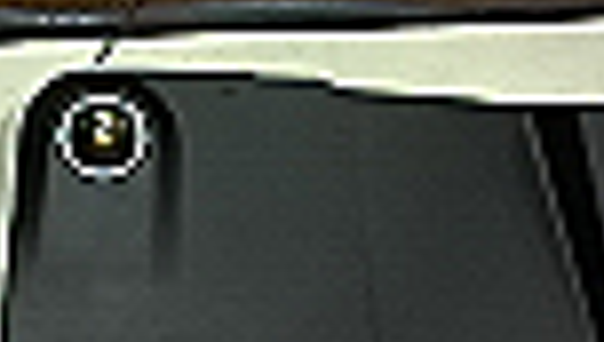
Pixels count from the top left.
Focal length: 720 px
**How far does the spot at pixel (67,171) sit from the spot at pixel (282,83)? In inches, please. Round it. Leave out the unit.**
6

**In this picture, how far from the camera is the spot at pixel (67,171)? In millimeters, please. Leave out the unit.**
440

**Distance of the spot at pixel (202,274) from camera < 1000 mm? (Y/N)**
Y.

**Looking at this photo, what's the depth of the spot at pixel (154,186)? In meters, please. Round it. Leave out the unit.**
0.45

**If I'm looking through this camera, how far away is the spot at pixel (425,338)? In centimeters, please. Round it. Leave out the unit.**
50

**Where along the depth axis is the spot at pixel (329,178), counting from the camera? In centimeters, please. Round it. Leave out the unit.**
49

